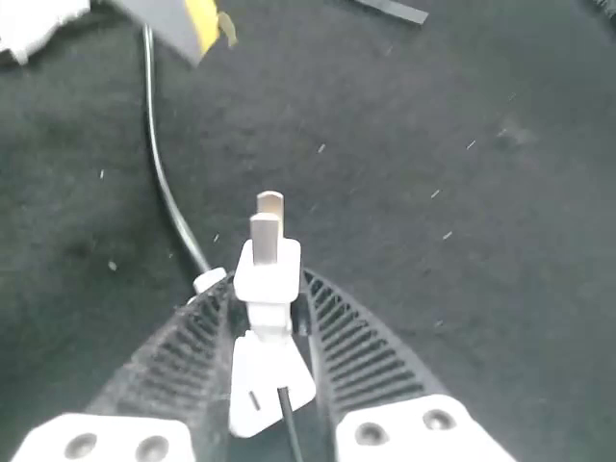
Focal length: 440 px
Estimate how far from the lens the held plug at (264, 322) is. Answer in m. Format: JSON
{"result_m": 0.118}
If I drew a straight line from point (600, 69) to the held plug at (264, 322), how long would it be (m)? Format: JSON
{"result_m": 0.322}
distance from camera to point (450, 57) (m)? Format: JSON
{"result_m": 0.260}
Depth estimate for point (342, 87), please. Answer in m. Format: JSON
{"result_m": 0.225}
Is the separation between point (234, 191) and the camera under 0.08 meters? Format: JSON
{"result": false}
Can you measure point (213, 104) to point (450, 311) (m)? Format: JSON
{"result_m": 0.143}
